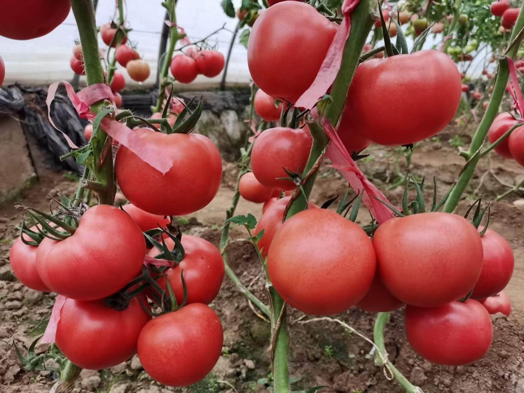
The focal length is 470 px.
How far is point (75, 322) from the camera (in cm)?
38.5
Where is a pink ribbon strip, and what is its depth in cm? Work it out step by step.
Position in the image: (355, 175)
Edge pixels: (321, 122), (386, 219)
Span in the image = √((386 - 321)² + (219 - 122)²) = 117 px
Physical span ≈ 8.5 cm
Distance = focal length × physical span / span in the image = 470 × 8.5 / 117 = 34.1 cm
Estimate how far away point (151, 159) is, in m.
0.343
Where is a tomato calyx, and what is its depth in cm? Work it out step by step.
Position in the image: (419, 198)
Edge pixels: (383, 203), (452, 189)
Span in the image = √((452 - 383)² + (203 - 189)²) = 70 px
Physical span ≈ 5.3 cm
Distance = focal length × physical span / span in the image = 470 × 5.3 / 70 = 35.6 cm
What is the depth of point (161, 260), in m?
0.415
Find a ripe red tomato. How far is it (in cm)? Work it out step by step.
Position in the image: (404, 97)
Edge pixels: (348, 118), (459, 78)
Span in the image = √((459 - 348)² + (118 - 78)²) = 118 px
Physical span ≈ 8.0 cm
Distance = focal length × physical span / span in the image = 470 × 8.0 / 118 = 31.9 cm
